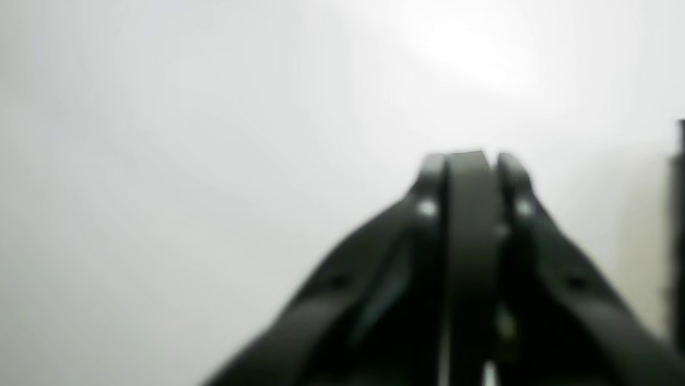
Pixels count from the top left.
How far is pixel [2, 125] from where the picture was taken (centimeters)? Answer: 25.3 cm
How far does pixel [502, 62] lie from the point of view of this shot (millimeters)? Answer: 226 mm
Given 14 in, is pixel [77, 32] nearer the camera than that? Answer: yes
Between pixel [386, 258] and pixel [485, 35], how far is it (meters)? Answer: 0.166 m
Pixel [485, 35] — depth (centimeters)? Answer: 23.2 cm
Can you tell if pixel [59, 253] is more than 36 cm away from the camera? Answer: no
